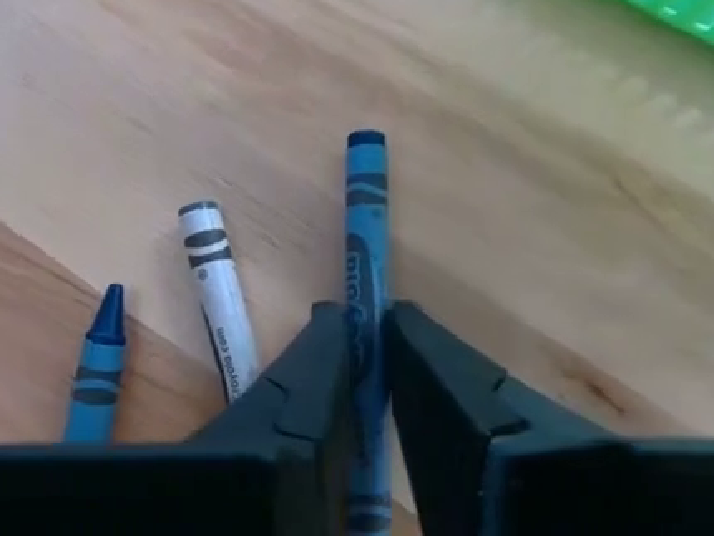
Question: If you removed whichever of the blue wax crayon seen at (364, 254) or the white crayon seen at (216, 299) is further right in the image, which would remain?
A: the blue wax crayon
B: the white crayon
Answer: B

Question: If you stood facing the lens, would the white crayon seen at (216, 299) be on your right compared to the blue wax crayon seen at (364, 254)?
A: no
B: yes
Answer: B

